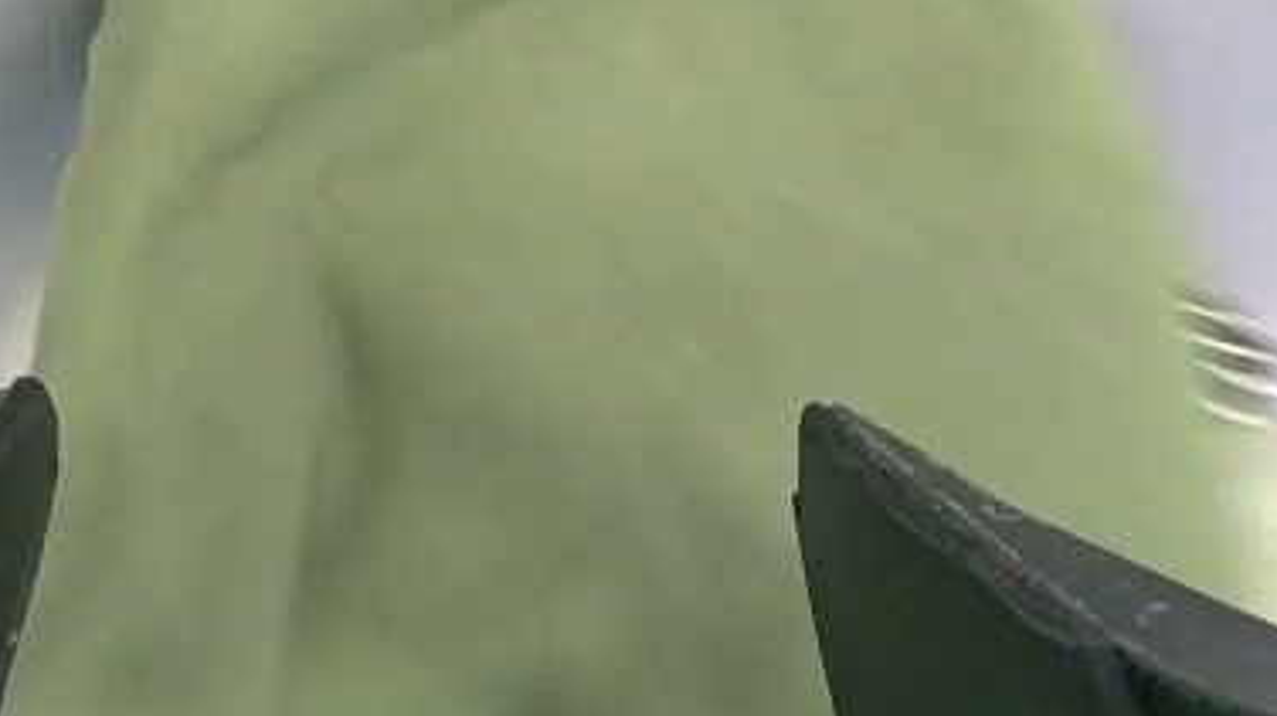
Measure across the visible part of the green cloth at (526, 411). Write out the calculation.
True size ≈ 21.5 cm
Edges: (43, 356), (1217, 492)
Size in the image = √((1217 - 43)² + (492 - 356)²) = 1182 px
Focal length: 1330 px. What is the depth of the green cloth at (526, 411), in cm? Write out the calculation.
Depth = focal length × true size / size in the image = 1330 × 21.5 / 1182 = 24.2 cm
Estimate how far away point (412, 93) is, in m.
0.24
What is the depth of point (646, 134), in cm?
25.2
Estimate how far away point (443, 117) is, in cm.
24.6
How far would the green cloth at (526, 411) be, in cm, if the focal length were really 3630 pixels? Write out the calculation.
Depth = focal length × true size / size in the image = 3630 × 21.5 / 1182 = 66.0 cm
